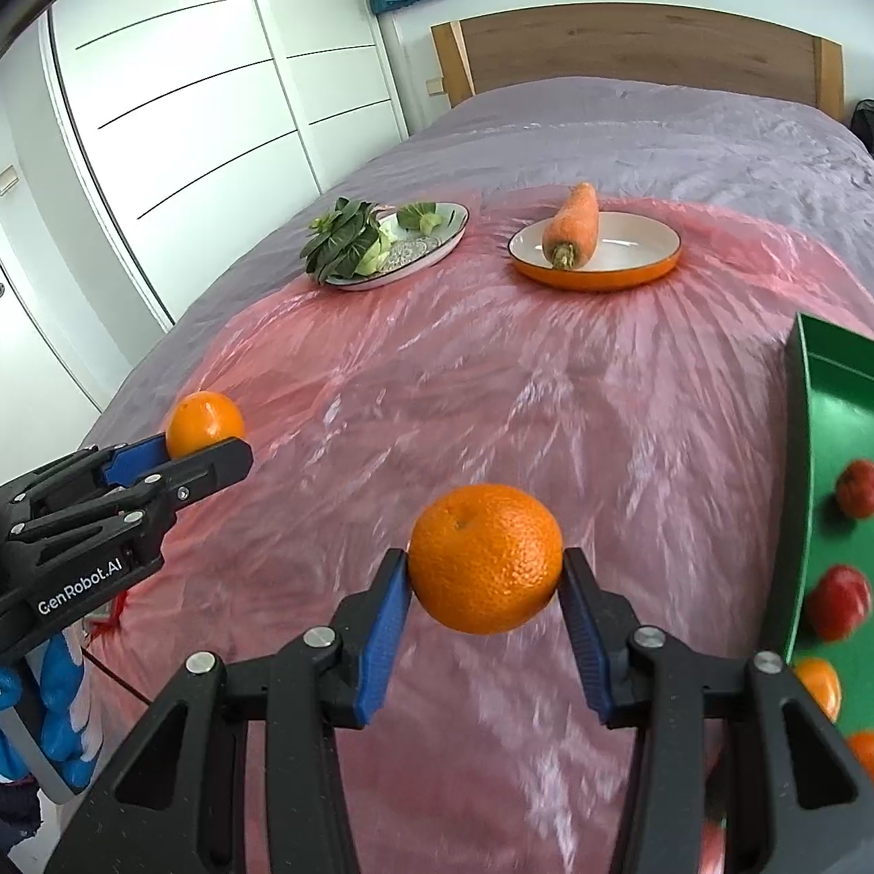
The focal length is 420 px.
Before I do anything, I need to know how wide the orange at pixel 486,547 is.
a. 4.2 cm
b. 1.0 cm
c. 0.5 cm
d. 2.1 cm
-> a. 4.2 cm
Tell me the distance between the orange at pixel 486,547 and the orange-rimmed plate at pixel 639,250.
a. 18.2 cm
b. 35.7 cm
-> b. 35.7 cm
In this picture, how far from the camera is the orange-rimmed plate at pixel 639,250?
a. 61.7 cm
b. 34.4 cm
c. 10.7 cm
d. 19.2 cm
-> b. 34.4 cm
